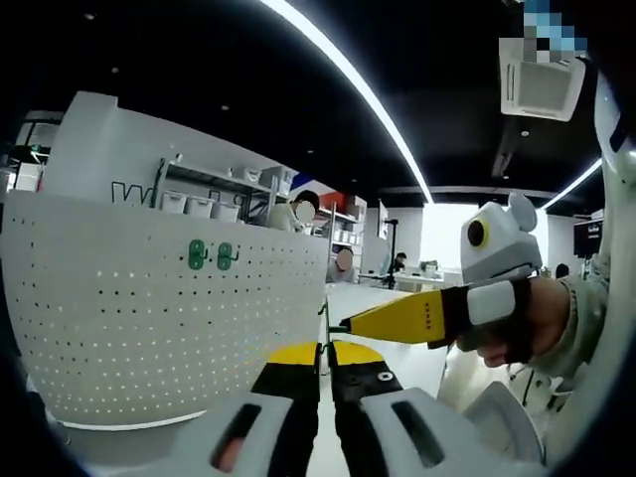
What's the camera's distance to the spot at (418, 375)? Answer: ~0.475 meters
What depth does the camera see the spot at (444, 132) at? Answer: ~2.426 meters
camera distance: the spot at (344, 145) less than the spot at (153, 264)? Return a boolean. Answer: false
How far does the camera sit from the spot at (499, 291)? Answer: ~0.083 meters
The spot at (370, 70) or the spot at (151, 278): which one is nearer the camera? Answer: the spot at (151, 278)
